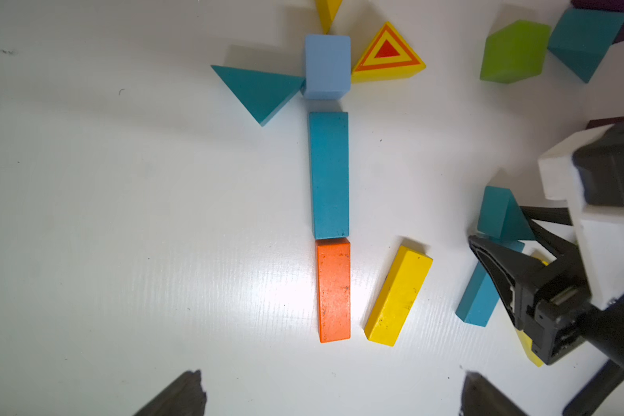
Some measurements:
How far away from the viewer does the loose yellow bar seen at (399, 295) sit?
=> Around 0.247 metres
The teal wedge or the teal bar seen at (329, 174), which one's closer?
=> The teal wedge
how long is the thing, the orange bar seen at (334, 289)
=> Around 0.091 metres
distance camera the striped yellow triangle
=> Around 0.177 metres
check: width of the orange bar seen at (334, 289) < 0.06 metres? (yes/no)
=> Yes
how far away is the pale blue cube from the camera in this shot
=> Around 0.170 metres
